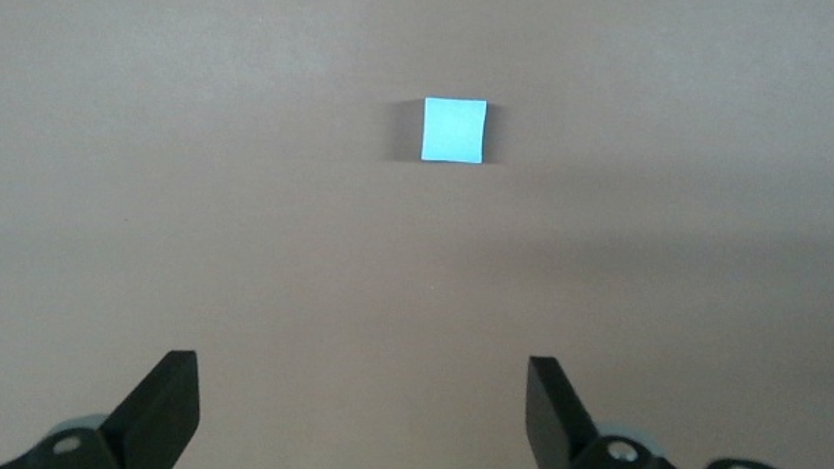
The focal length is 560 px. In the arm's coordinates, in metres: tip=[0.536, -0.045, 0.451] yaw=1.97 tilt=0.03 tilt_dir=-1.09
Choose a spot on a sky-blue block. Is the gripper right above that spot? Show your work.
Sky-blue block: at (453, 120)
Spot straight below the gripper: (402, 195)
Gap right in the image ~ 0.054 m
Gap up in the image ~ 0.081 m
Image right, in the arm's axes = (cos(yaw), sin(yaw)) = (cos(1.97), sin(1.97)) = (-0.389, 0.921)
Image up, in the arm's axes = (-sin(yaw), cos(yaw)) = (-0.921, -0.389)
Move = gap right * image right + gap up * image up = 0.054 * (-0.389, 0.921) + 0.081 * (-0.921, -0.389) = (-0.096, 0.018) m
Goal = tip + move = (0.536, -0.045) + (-0.096, 0.018) = (0.440, -0.027) m
Distance to move = sqrt((-0.096)**2 + 0.018**2) = 0.098 m
Lined up (within 0.02 m)? 0.098 >= 0.02, so no
